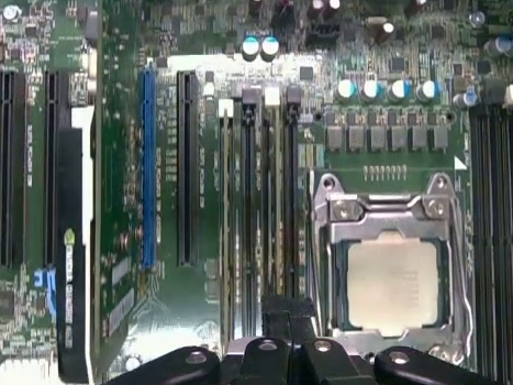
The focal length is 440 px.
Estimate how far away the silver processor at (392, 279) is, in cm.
20.3
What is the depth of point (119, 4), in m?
0.16
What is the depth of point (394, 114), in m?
0.21
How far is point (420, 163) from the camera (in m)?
0.21
